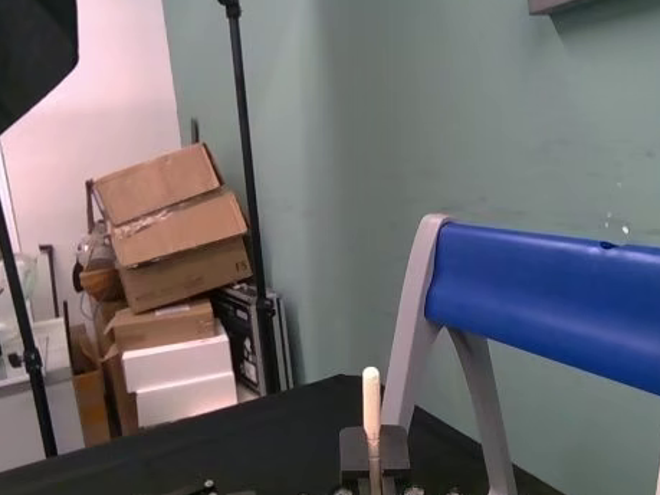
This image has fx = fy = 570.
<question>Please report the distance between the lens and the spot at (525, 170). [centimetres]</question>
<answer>Looks like 85 centimetres.</answer>
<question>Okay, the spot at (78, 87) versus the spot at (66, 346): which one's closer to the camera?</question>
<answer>It looks like the spot at (66, 346) is nearer.</answer>
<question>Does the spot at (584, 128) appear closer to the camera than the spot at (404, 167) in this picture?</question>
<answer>yes</answer>
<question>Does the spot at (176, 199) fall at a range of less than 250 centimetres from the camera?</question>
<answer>yes</answer>
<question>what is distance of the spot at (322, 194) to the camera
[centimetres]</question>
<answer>Its depth is about 144 centimetres.</answer>
